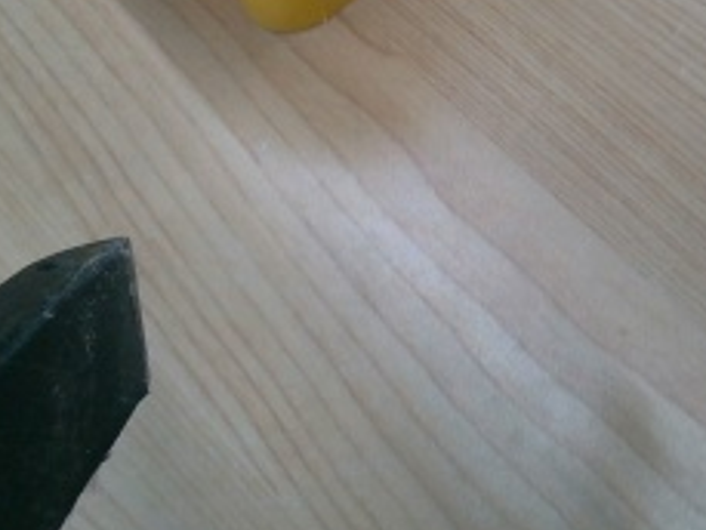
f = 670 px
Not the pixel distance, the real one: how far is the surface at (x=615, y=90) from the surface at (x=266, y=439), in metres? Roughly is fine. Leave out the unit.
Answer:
0.11
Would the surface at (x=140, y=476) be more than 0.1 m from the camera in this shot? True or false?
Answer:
true
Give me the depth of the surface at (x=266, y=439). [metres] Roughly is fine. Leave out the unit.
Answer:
0.14
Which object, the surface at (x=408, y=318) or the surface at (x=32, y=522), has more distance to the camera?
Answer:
surface at (x=408, y=318)
